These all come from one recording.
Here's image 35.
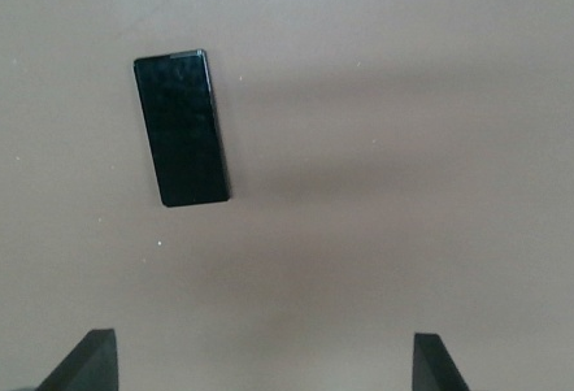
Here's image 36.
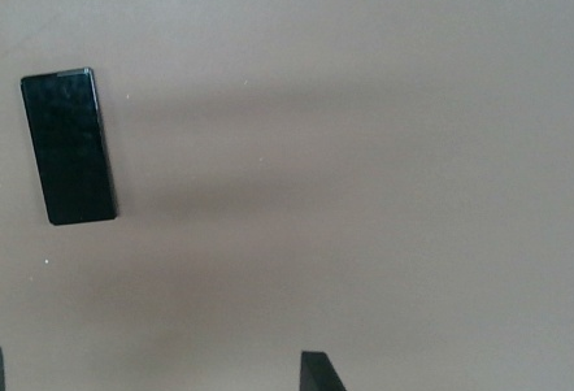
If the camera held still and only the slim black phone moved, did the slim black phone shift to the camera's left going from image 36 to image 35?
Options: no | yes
no
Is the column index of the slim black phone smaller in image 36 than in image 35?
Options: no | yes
yes
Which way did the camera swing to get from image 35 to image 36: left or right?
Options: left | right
right
